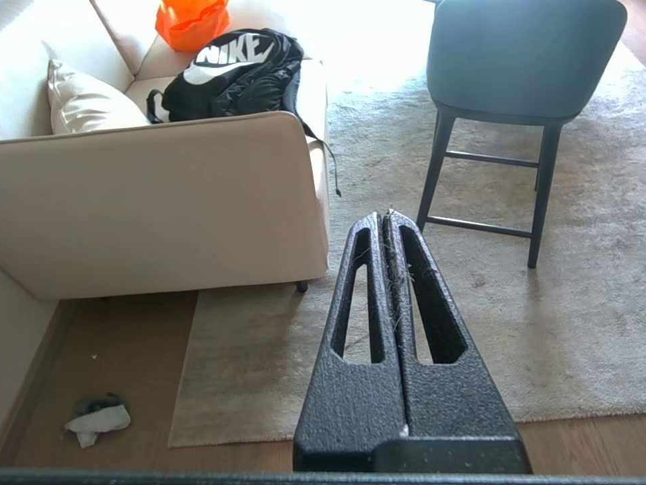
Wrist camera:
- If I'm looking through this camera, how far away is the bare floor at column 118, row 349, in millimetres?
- It's roughly 1334 millimetres from the lens.
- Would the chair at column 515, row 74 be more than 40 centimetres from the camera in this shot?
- yes
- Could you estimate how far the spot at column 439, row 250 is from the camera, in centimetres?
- Looks like 141.5 centimetres.
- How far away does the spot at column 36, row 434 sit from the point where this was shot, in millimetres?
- Estimated at 1195 millimetres.
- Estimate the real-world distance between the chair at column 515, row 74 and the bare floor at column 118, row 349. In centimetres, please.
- 130.7 centimetres or so.
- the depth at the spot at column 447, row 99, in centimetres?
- 102.3 centimetres from the camera.
